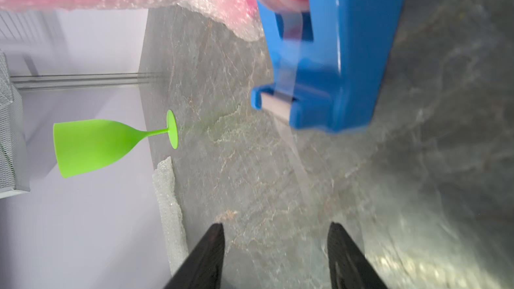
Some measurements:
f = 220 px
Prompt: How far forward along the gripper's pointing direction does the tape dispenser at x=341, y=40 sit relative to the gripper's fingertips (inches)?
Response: about 0.9 in

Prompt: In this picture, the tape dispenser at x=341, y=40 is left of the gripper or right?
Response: right

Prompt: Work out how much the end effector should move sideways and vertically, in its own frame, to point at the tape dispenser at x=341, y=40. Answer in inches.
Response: 1.0 in to the right; 2.9 in up

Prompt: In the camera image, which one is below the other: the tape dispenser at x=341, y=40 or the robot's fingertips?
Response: the robot's fingertips

